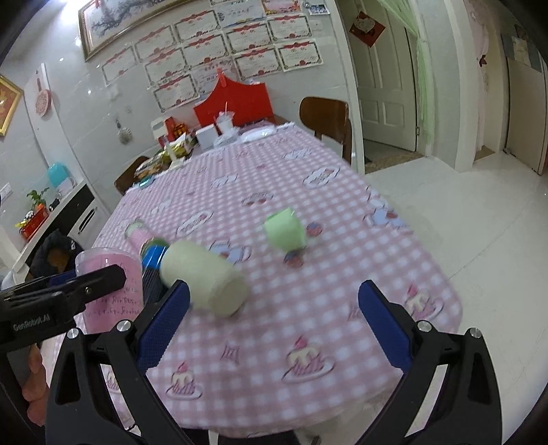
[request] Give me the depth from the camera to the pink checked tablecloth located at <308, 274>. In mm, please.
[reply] Close to 273mm.
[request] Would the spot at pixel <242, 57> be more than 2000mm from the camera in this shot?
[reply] no
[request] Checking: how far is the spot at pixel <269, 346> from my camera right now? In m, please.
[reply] The depth is 0.210m.
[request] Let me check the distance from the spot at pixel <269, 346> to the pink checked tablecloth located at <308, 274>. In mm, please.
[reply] About 108mm.
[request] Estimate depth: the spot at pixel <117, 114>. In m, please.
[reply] 0.989m or so.
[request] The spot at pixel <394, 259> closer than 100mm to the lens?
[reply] no
